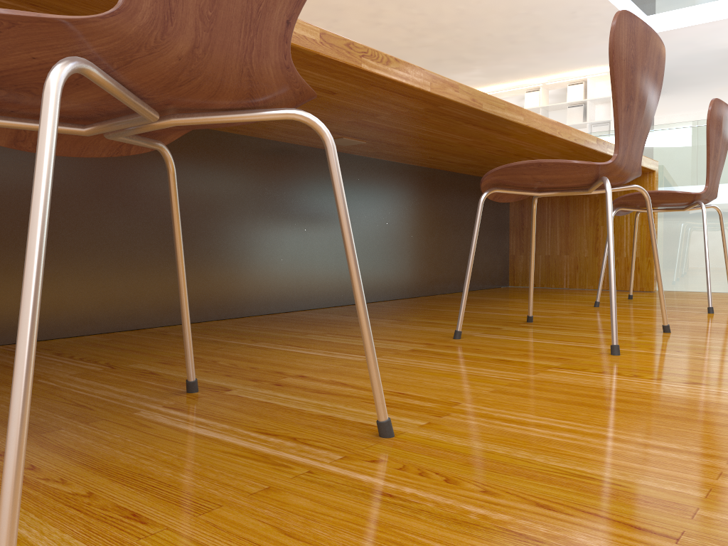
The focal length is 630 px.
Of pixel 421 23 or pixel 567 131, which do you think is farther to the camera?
pixel 421 23

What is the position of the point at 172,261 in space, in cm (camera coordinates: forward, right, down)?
(174, -53, -3)

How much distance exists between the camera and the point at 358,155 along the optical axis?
2357mm

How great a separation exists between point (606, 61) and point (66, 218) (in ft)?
28.5

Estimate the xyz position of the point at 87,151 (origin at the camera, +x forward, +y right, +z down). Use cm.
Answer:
(79, -35, -15)

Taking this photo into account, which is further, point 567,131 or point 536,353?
point 567,131

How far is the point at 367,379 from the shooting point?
1.03 m

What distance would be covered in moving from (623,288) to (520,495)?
2699mm

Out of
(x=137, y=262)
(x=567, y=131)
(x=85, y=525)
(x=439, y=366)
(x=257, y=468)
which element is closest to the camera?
(x=85, y=525)

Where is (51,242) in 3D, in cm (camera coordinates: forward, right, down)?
(148, -73, -7)

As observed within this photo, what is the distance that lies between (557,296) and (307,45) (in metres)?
1.91

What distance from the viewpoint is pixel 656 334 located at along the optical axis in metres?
1.53

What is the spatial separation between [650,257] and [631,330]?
58.2 inches

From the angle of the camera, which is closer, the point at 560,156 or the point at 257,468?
the point at 257,468

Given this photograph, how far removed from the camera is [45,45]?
488 millimetres

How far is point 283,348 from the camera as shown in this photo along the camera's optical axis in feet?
4.40

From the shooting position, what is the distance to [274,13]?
0.61 metres

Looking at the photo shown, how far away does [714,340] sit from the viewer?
1437 millimetres

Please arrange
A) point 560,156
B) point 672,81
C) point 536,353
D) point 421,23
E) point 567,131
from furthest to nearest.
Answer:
point 672,81 → point 421,23 → point 560,156 → point 567,131 → point 536,353

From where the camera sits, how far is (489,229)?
3186 mm

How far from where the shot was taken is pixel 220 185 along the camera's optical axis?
186cm

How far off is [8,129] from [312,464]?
0.50 meters

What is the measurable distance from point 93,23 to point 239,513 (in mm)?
402
